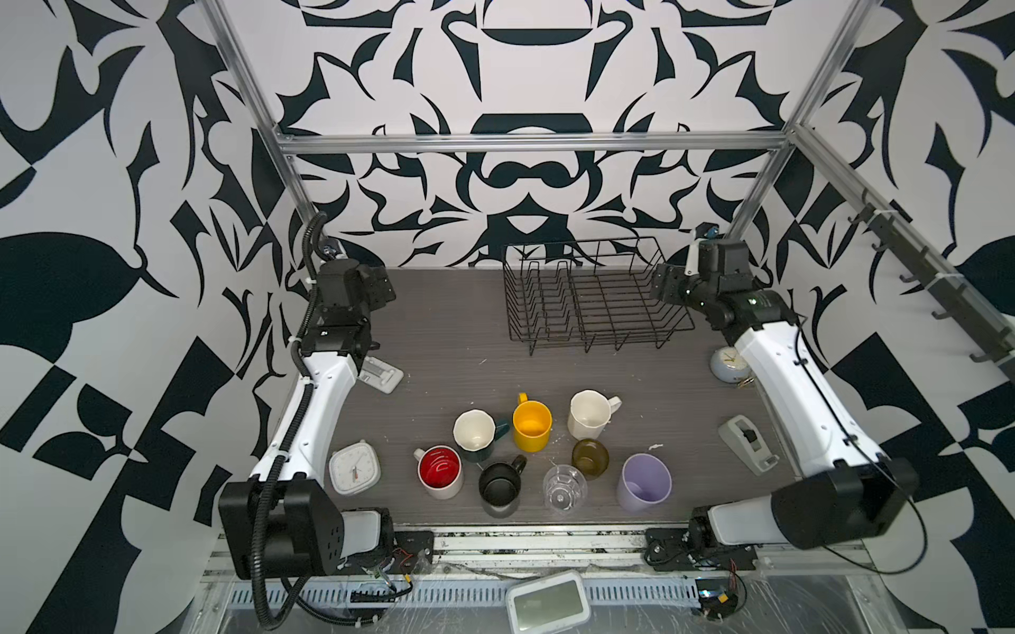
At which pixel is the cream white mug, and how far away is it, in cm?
(590, 411), 88.8 cm
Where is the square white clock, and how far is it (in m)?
(363, 470), 0.825 m
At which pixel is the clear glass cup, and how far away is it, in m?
(565, 486), 0.830 m
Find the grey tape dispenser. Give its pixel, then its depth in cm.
(739, 431), 86.4 cm
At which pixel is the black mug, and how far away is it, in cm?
(500, 484), 82.7 cm
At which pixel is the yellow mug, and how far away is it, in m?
(532, 422), 0.902 m
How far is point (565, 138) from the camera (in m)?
1.00
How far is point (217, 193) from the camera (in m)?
0.78
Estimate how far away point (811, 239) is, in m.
0.89
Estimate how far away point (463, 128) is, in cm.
94.9
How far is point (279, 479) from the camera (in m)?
0.41
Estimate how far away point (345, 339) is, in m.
0.56
